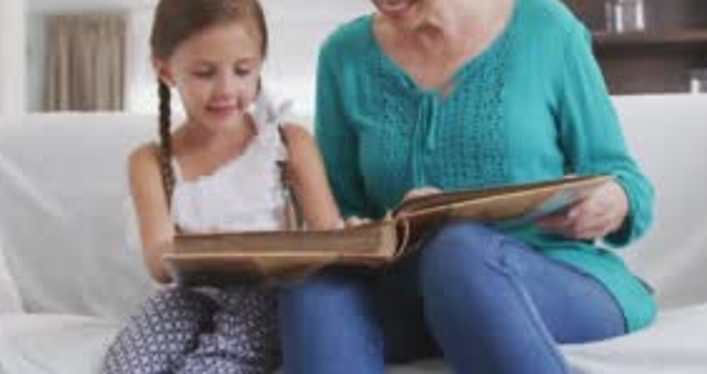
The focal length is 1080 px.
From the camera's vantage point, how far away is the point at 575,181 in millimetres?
1124

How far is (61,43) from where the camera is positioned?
27.2 feet

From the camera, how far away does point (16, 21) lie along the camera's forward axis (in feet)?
12.6

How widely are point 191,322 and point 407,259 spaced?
26 centimetres

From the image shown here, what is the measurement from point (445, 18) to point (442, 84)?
0.10 m

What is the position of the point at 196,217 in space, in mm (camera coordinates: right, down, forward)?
(-205, 39, 1422)

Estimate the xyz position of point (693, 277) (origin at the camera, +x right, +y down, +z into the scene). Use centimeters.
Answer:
(56, 15, 177)

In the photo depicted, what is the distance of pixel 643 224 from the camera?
1.35 meters

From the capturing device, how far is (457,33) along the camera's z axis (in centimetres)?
148

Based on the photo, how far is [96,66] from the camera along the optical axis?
8.24 meters

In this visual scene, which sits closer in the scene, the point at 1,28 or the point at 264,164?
the point at 264,164

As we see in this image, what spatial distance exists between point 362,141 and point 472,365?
49 centimetres

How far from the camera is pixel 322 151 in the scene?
1.55 metres

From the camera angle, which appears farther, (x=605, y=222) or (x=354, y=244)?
(x=605, y=222)

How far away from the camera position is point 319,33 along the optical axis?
7973mm

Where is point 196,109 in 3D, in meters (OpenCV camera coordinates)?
(-0.21, -0.10, 1.43)

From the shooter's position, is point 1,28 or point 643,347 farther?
point 1,28

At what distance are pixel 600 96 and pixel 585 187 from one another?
0.32 meters

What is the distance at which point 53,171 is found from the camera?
190cm

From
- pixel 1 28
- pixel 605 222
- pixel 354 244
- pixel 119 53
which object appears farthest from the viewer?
pixel 119 53

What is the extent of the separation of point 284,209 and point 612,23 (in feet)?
7.67

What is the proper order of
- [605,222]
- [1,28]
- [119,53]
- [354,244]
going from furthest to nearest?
[119,53] > [1,28] > [605,222] > [354,244]

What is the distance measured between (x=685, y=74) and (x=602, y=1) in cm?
37
